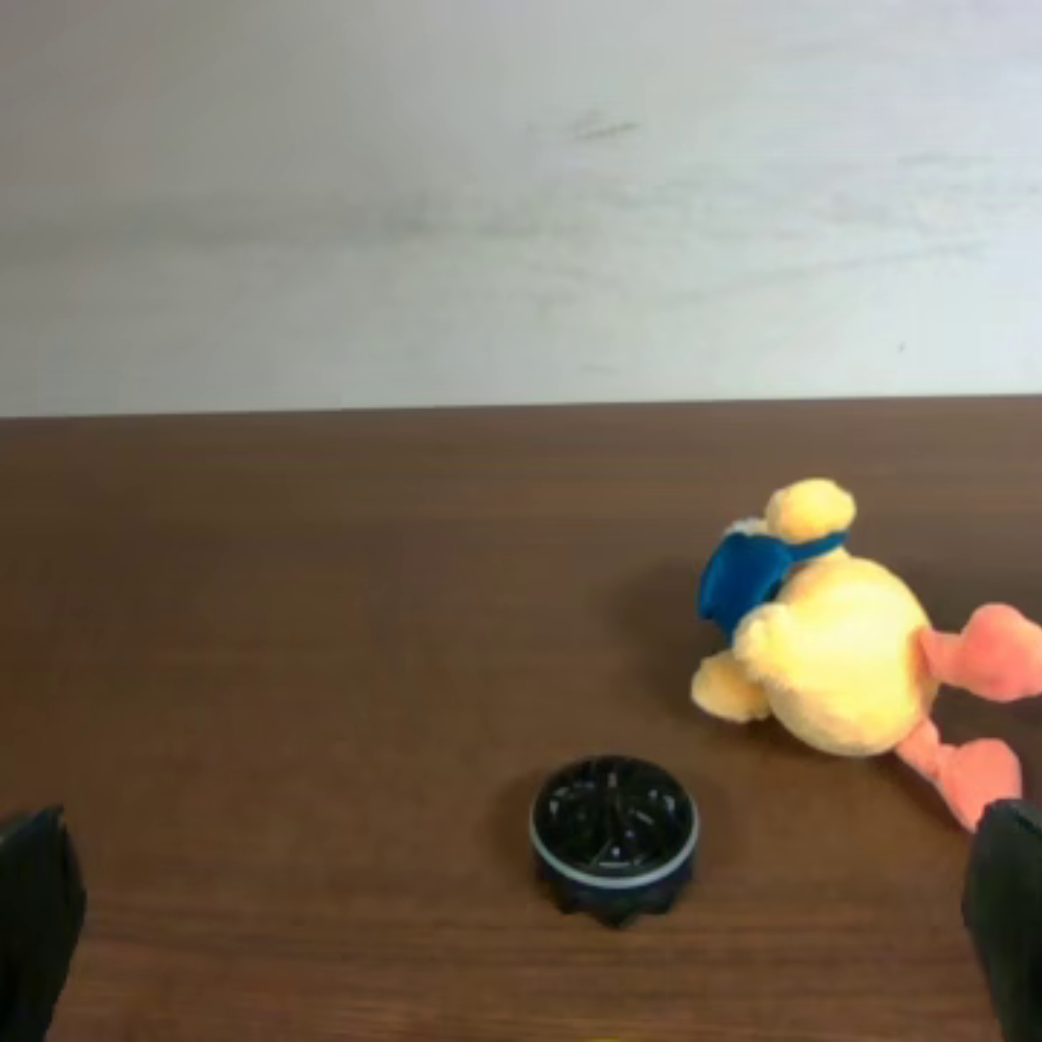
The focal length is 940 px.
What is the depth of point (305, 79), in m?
0.54
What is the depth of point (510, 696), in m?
0.38
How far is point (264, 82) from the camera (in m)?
0.55
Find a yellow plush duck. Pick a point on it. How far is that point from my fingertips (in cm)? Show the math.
Where the fingertips would meet: pixel (521, 856), depth ≈ 9.5 cm
Yellow plush duck: pixel (837, 661), depth ≈ 30.5 cm
Ahead = object depth - fingertip depth = 30.5 - 9.5 = 21.0 cm
Right of the fingertips ≈ 10.1 cm
Down from the fingertips ≈ 1.1 cm
Distance = √(ahead² + right² + down²) = √(21.0² + 10.1² + 1.1²) = 23.3 cm
